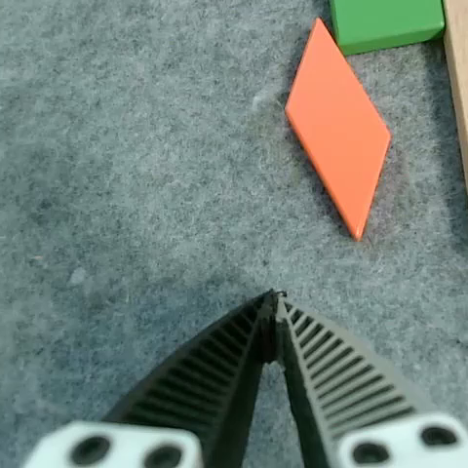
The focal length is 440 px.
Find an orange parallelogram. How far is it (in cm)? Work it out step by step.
Location: (338, 141)
Opposite edges: (304, 147), (375, 108)
Size in pixels = sqrt((375 - 304)**2 + (147 - 108)**2) = 81 px
True size ~ 2.5 cm
Distance = focal length * true size / size in pixels = 440 * 2.5 / 81 = 13.6 cm
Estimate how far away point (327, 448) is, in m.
0.071
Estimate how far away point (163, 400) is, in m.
0.084
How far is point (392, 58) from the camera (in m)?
0.147
